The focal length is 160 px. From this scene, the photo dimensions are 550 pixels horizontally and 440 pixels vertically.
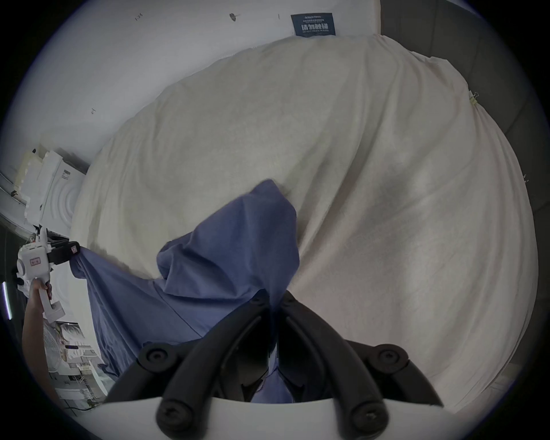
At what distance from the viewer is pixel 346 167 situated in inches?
5.57

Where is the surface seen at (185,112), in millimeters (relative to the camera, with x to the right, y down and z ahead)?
(-201, -242, 277)

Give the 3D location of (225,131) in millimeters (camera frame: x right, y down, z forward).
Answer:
(-73, -128, 207)

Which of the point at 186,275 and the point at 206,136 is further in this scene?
the point at 206,136

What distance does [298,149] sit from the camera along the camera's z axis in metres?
0.163

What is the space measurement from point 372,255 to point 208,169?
8.07 inches

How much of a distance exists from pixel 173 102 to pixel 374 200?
1.837 feet

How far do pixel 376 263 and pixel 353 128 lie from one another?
0.469ft

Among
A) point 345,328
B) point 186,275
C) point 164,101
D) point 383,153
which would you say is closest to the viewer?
point 345,328

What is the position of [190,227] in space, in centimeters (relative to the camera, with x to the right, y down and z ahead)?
(-10.0, 0.8, 17.5)

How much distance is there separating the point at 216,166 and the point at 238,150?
3.5 cm

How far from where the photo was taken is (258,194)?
0.157m

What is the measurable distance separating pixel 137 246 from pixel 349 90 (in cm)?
40.3

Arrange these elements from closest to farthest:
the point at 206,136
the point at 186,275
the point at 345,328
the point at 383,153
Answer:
1. the point at 345,328
2. the point at 383,153
3. the point at 186,275
4. the point at 206,136

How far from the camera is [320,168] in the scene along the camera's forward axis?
5.88 inches

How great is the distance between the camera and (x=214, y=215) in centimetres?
16.5

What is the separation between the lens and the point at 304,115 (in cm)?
17.7

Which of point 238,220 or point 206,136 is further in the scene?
point 206,136

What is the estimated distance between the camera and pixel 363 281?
0.116 meters

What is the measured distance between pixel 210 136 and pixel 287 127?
0.121 meters

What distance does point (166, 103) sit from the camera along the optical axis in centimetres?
36.4

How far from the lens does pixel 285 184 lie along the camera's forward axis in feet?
0.510

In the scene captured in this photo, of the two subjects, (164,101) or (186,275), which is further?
(164,101)
